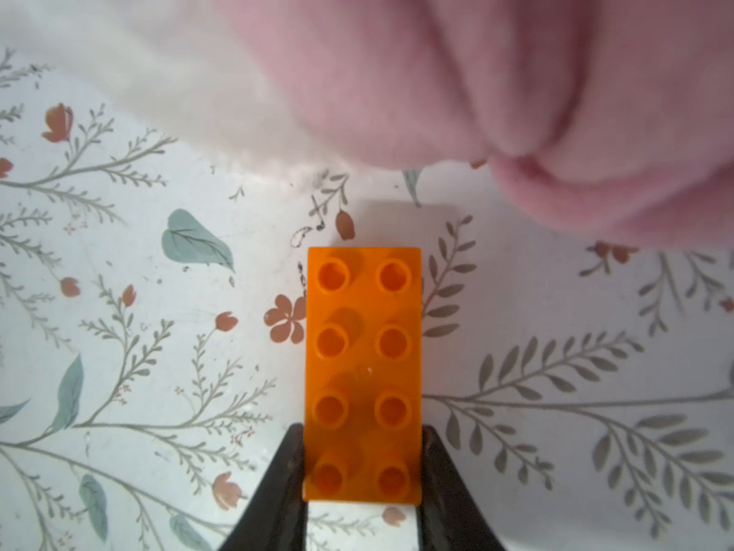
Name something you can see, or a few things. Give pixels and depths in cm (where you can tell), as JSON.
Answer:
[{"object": "pink-and-white plush toy", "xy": [546, 95]}, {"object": "small orange studded plastic brick", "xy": [362, 334], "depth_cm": 8.6}, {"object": "floral-patterned counter", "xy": [117, 334], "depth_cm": 11.9}]

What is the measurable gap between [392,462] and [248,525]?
0.118 feet

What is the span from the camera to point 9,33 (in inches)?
5.23

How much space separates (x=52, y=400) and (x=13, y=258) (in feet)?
0.192

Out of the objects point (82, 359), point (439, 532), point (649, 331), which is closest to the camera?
point (439, 532)

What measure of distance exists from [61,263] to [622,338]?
0.206 meters

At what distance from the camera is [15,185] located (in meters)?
0.129

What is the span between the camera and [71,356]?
0.398 feet

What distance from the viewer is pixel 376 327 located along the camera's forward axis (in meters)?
0.086

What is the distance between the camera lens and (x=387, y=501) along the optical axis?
0.082 metres

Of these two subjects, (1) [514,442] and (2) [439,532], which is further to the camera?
(1) [514,442]

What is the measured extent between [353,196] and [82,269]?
11.4 centimetres

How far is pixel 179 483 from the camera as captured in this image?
113 millimetres

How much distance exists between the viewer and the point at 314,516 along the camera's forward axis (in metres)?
0.105

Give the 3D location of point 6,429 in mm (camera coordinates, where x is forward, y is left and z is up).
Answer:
(124, 147, -58)

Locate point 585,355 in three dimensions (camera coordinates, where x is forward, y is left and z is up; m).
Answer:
(0.096, -0.067, -0.023)

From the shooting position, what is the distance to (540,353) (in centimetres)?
9.8

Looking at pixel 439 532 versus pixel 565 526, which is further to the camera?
pixel 565 526
